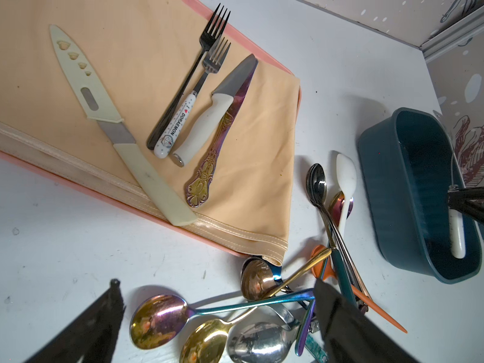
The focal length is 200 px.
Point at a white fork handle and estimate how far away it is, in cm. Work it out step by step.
Position in the image: (168, 138)
Edges: (157, 156), (194, 91)
Apparent span = √((194 - 157)² + (156 - 91)²) = 75 px
Actual span ≈ 8.7 cm
Depth = focal length · actual span / apparent span = 200 · 8.7 / 75 = 23.2 cm
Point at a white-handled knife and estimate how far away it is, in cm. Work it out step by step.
Position in the image: (90, 91)
Edges: (50, 35), (182, 225)
Apparent span = √((182 - 50)² + (225 - 35)²) = 231 px
Actual span ≈ 21.7 cm
Depth = focal length · actual span / apparent span = 200 · 21.7 / 231 = 18.8 cm
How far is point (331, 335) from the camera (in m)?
0.080
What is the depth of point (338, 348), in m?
0.078
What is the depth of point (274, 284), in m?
0.236
